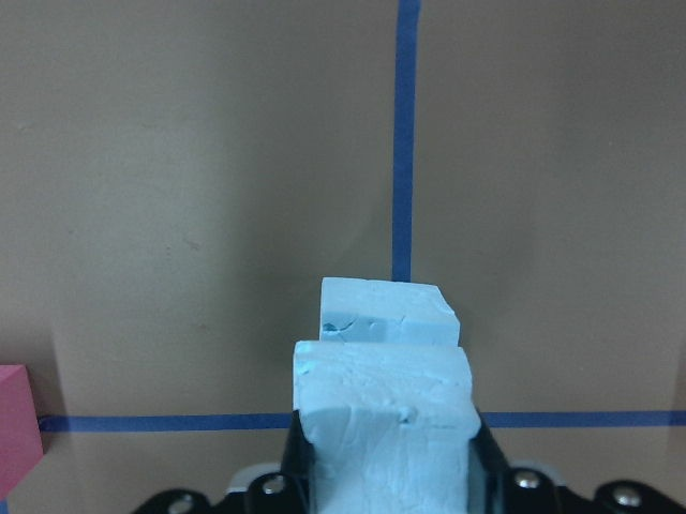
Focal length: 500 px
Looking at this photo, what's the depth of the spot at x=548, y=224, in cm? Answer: 25.8
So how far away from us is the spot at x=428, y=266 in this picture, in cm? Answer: 26.4
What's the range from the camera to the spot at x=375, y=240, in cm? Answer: 26.0
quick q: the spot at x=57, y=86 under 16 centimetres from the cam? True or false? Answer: false
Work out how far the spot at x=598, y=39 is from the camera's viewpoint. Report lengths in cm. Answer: 23.8
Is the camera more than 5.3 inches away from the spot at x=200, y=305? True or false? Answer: true
